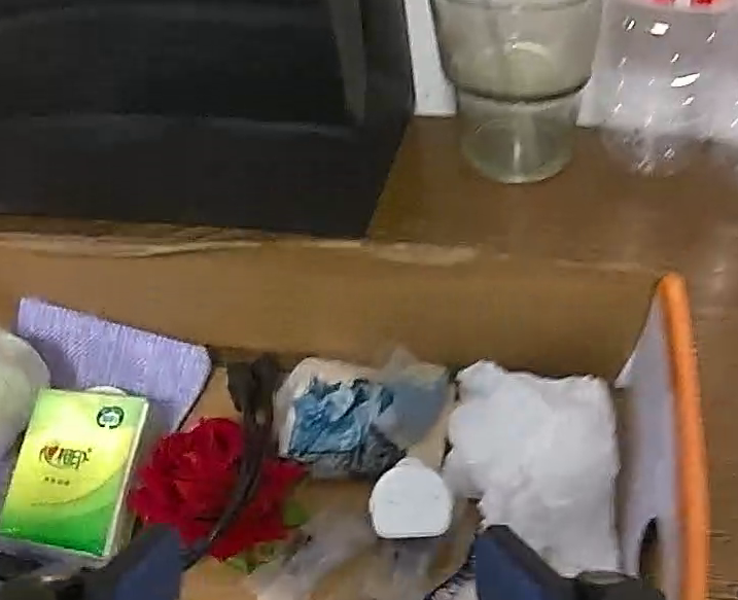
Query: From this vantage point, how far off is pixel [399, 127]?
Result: 0.417 metres
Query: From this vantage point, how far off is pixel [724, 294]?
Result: 0.332 metres
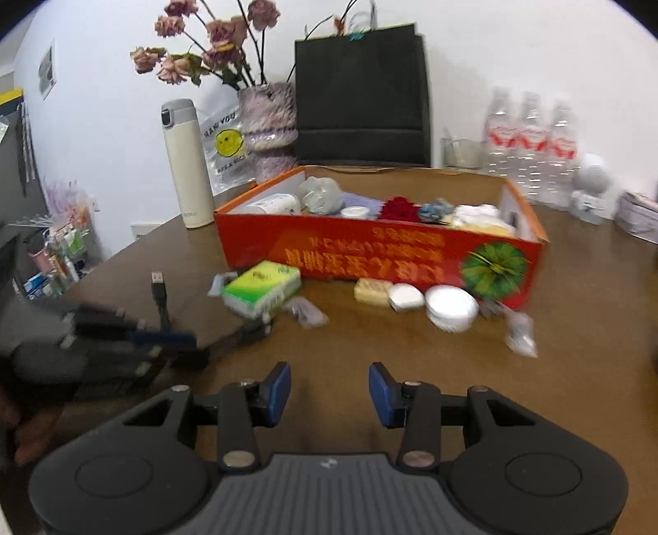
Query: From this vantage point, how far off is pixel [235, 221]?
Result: 0.304 metres
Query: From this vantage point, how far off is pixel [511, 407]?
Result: 0.073 metres
